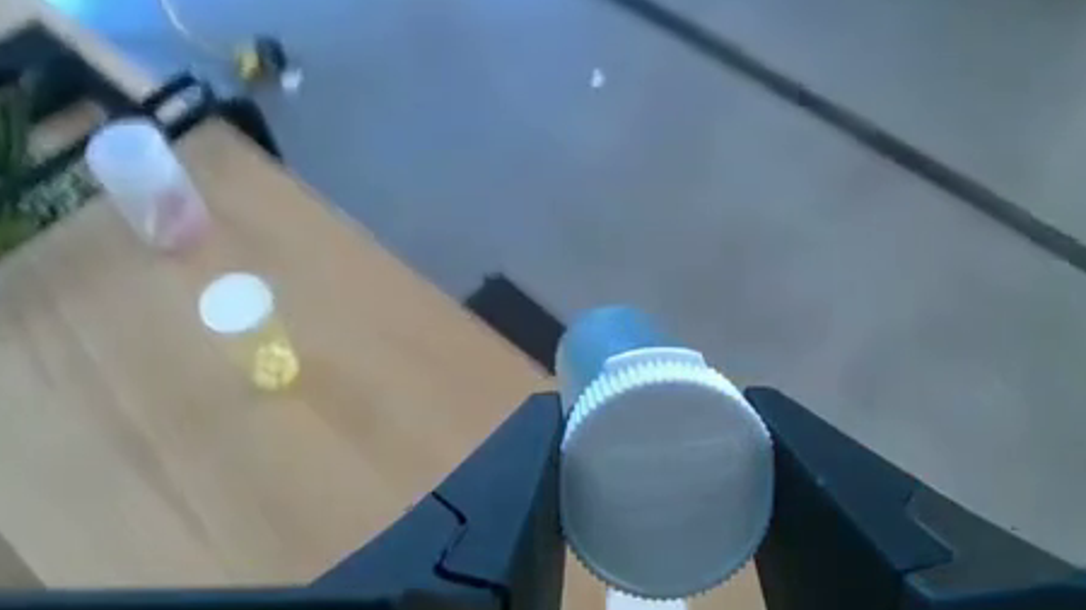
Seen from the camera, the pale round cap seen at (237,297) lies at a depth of 30 centimeters.
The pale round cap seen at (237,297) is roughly 3 centimeters across.
